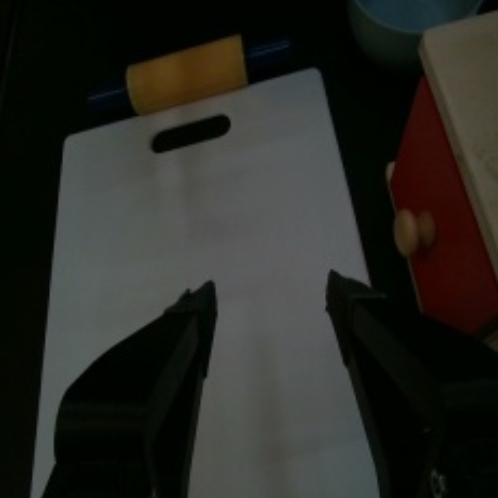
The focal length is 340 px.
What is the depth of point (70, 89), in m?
0.371
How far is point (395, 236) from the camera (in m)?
0.214
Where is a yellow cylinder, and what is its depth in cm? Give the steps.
Location: (214, 67)
Endpoints: (130, 92), (242, 60)
Apparent size = sqrt((242 - 130)^2 + (92 - 60)^2) = 116 px
Real size ≈ 10.6 cm
Distance = focal length * real size / apparent size = 340 * 10.6 / 116 = 31.1 cm
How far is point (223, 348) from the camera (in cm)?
25.5
